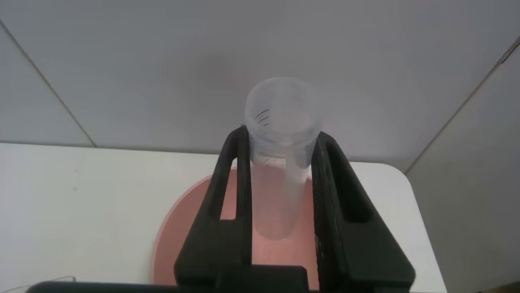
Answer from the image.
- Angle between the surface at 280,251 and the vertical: 72°
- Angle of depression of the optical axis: 51°
